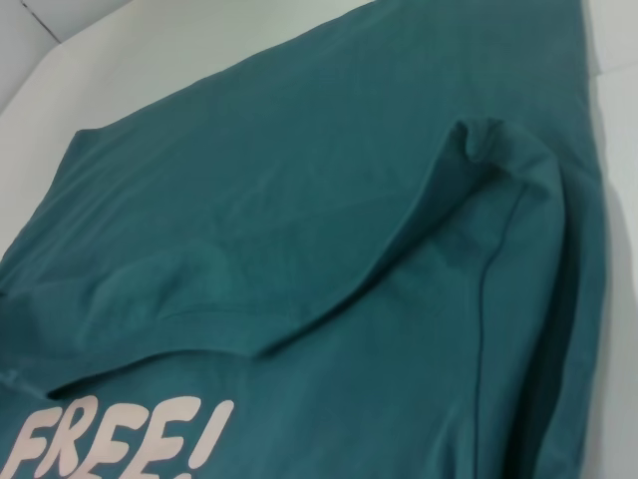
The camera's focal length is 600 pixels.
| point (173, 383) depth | 34 cm |
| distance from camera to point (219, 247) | 40 cm |
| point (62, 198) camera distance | 61 cm |
